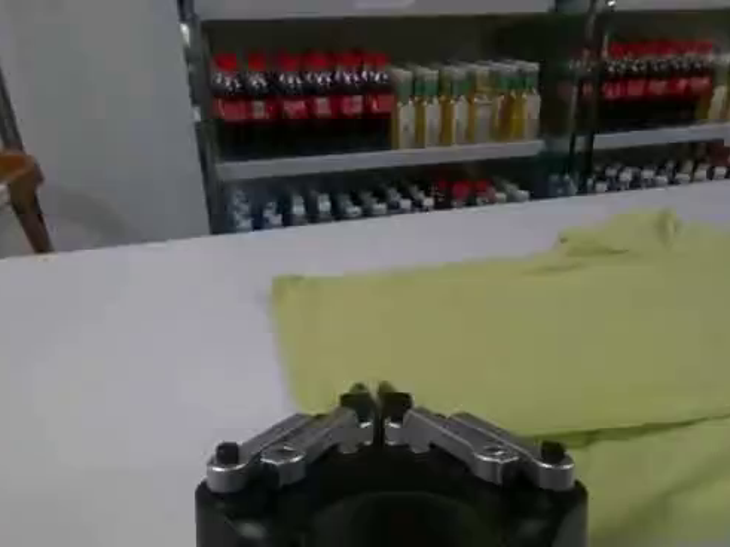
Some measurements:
Measured from the camera, the point at [94, 31] is 1.50 m away.
Between the point at [57, 23] and the point at [298, 144], the one that comes first in depth is the point at [298, 144].
The distance from the camera to the point at [400, 344] is 0.33 m.
The distance between the lens and the point at [208, 317] is 0.36 m.
A straight line from the point at [580, 110] to the point at [94, 31] would be 1.46 m long.
The point at [580, 110] has a depth from the camera of 1.30 m.
The point at [52, 176] appears at a camera distance of 1.63 m.
